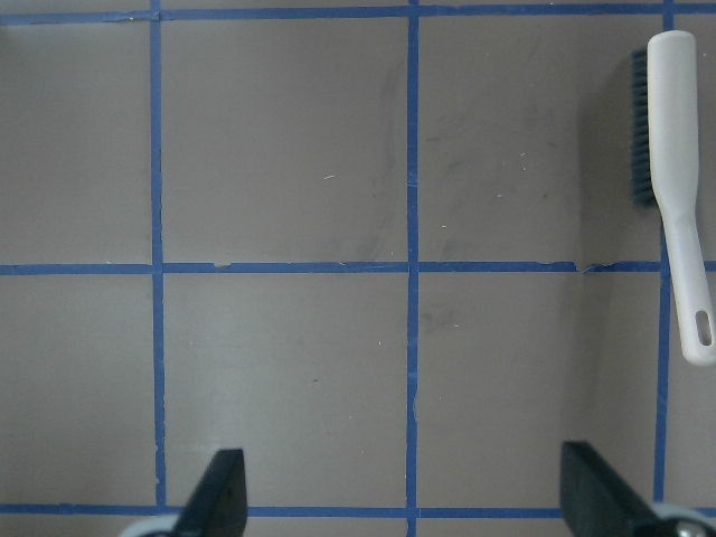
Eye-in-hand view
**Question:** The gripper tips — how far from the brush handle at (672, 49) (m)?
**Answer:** 0.435

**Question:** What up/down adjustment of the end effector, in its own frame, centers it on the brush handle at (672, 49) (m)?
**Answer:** 0.211 up

